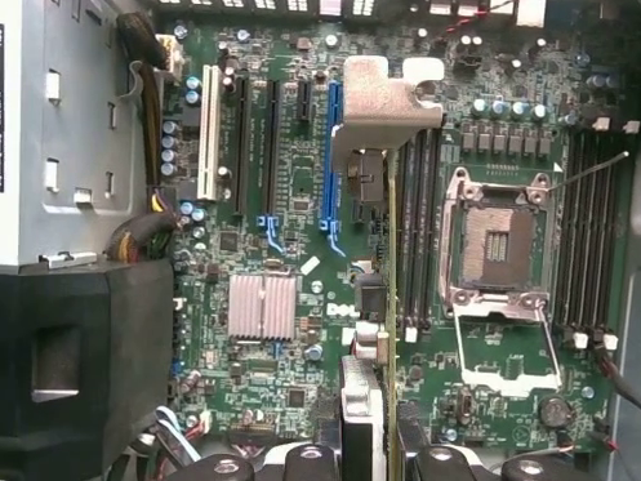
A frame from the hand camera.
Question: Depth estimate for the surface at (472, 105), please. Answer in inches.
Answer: 13

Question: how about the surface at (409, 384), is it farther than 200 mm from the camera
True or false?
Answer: True

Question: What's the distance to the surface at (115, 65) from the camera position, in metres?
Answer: 0.29

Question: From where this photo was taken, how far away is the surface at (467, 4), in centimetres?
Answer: 33

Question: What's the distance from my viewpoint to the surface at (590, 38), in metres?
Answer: 0.34

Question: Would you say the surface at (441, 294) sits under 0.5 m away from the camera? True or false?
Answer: True

